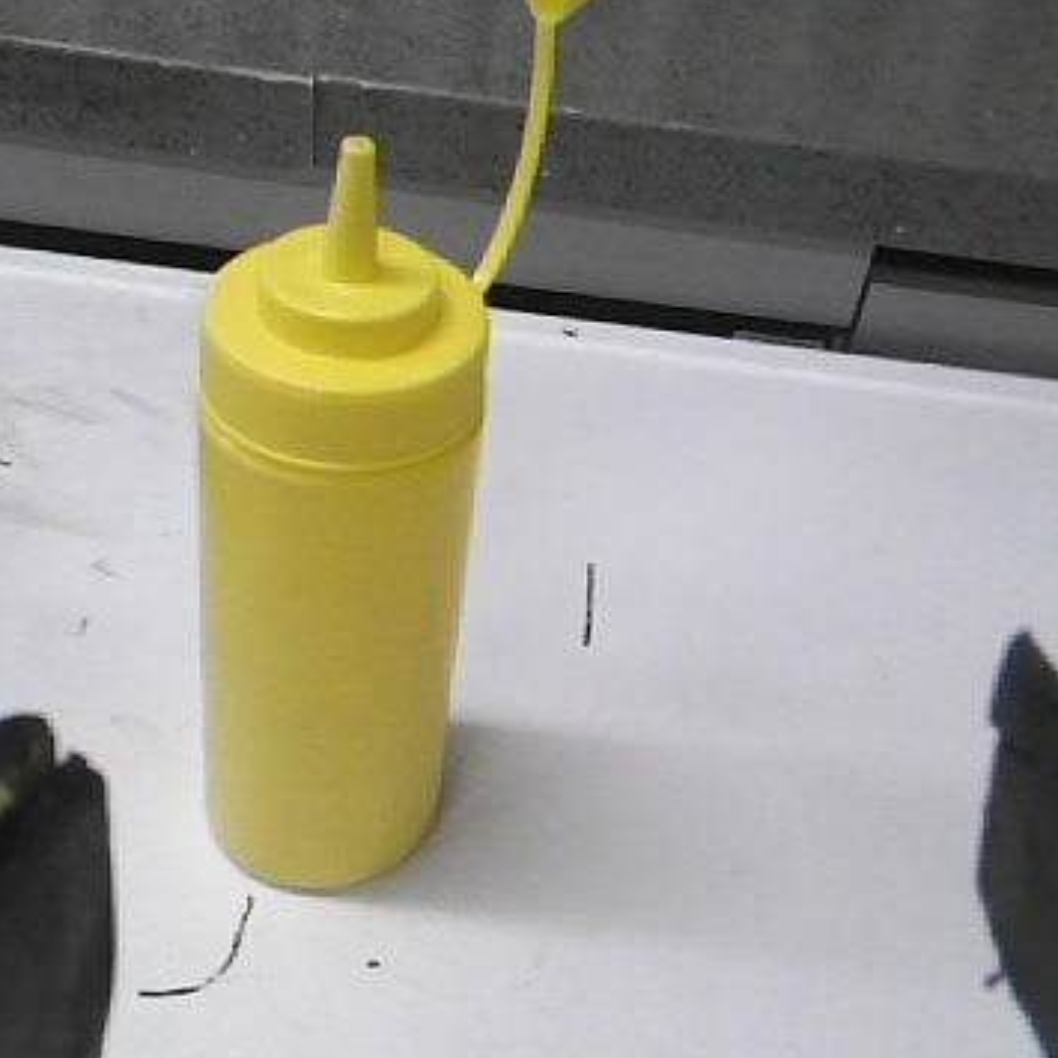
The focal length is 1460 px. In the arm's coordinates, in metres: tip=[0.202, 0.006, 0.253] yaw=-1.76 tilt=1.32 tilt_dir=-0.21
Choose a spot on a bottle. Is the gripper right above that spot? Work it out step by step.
Bottle: pixel (347, 338)
Going straight down, the gripper lands: below the image
Error right in the image ≈ -0.031 m
Error up in the image ≈ 0.168 m
Image right, in the arm's axes = (cos(yaw), sin(yaw)) = (cos(-1.76), sin(-1.76)) = (-0.188, -0.982)
Image up, in the arm's axes = (-sin(yaw), cos(yaw)) = (0.982, -0.188)
Move = error right * image right + error up * image up = -0.031 * (-0.188, -0.982) + 0.168 * (0.982, -0.188) = (0.171, -0.001) m
Goal = tip + move = (0.202, 0.006) + (0.171, -0.001) = (0.373, 0.005) m
Length of the move = sqrt(0.171^2 + (-0.001)^2) = 0.171 m
Lined up (within 0.02 m)? 0.171 >= 0.02, so no
